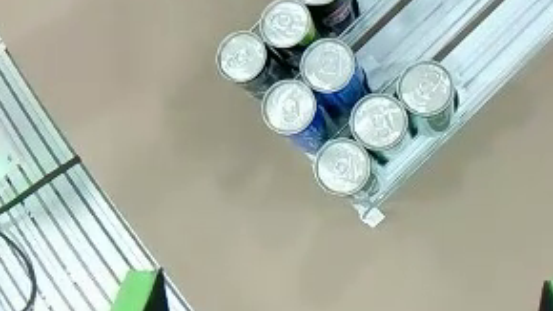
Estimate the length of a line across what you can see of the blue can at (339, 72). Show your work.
Actual span ≈ 4.6 cm
Edges: (314, 91), (355, 62)
Span in the image = √((355 - 314)² + (91 - 62)²) = 50 px
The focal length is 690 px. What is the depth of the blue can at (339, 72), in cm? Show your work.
Distance = focal length · actual span / span in the image = 690 · 4.6 / 50 = 63.5 cm
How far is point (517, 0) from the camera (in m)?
0.76
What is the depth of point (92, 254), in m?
0.93
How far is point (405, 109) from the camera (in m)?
0.62
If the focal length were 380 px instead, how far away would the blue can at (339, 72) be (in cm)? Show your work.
Distance = focal length · actual span / span in the image = 380 · 4.6 / 50 = 35.0 cm
